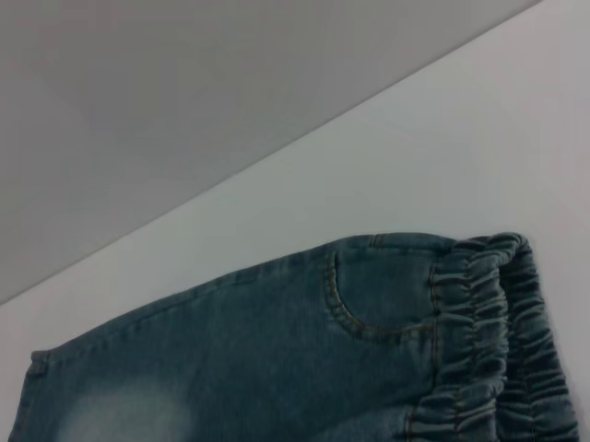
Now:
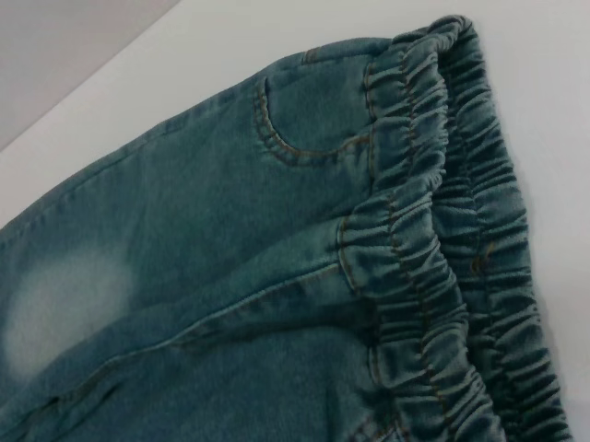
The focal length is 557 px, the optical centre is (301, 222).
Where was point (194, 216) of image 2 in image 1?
[258, 370]
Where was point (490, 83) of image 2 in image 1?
[543, 295]
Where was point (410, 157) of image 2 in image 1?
[473, 356]
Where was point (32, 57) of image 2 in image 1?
[118, 196]
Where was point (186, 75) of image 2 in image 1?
[257, 232]
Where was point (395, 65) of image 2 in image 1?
[460, 271]
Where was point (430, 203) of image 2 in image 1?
[493, 409]
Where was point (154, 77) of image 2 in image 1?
[226, 227]
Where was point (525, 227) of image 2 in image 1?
[576, 439]
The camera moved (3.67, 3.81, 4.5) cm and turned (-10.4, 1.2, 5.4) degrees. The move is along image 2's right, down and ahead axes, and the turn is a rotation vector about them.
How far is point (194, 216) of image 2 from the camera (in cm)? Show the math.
Same point in image 1: (258, 370)
Lens distortion: small
Corrected for the turn = (258, 370) rotated by (10.4, -1.2, -5.4) degrees = (257, 270)
Disparity in x = 257 - 194 = 63 px
Pixels from centre = 257 - 301 = -44 px
Depth = (focal length * move right - pixels from centre * move ahead) / disparity = (557 * 3.67 - (-44) * 4.5) / 63 = (2044.19 - (-198)) / 63 = 2242.19 / 63 = 35.6 cm
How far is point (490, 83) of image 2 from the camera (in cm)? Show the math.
Same point in image 1: (543, 295)
Lens distortion: small
Corrected for the turn = (543, 295) rotated by (10.4, -1.2, -5.4) degrees = (529, 171)
Disparity in y = 171 - 83 = 88 px
Pixels from centre = 171 - 222 = -51 px
Depth = (focal length * move down - pixels from centre * move ahead) / disparity = (557 * 3.81 - (-51) * 4.5) / 88 = (2122.17 - (-229.5)) / 88 = 2351.67 / 88 = 26.7 cm
